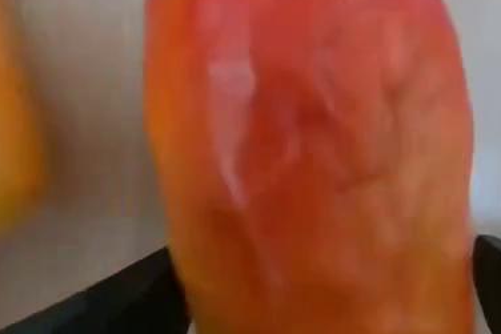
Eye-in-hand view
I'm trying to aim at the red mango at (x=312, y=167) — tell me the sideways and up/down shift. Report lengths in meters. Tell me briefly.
Move the gripper 0.007 meters left and 0.031 meters up.
